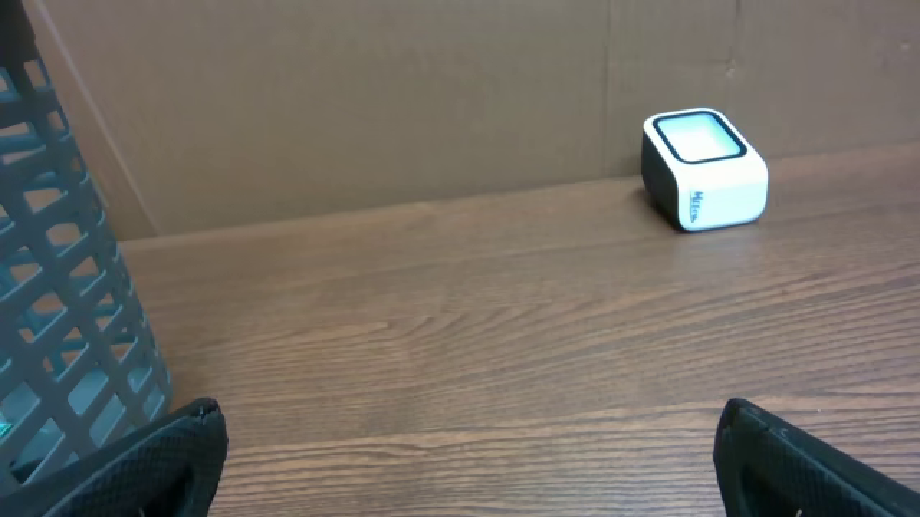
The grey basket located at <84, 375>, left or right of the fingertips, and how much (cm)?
Left 19 centimeters

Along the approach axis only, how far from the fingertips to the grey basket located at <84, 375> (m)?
0.11 meters

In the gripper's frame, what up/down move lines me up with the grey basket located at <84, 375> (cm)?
Down 8 centimeters

